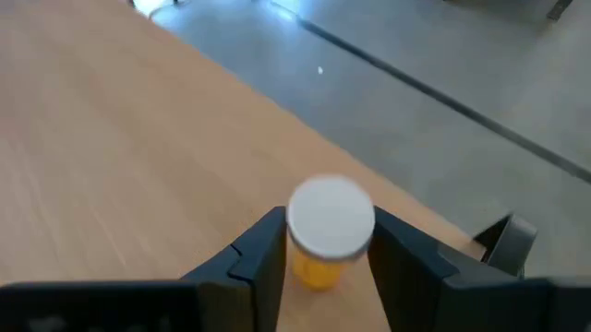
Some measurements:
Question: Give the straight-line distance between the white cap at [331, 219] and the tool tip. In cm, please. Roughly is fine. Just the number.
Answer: 2

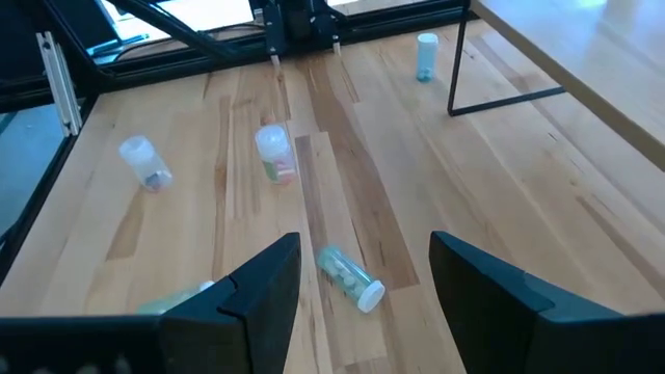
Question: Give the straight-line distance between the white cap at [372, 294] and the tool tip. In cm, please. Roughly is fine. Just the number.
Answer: 18

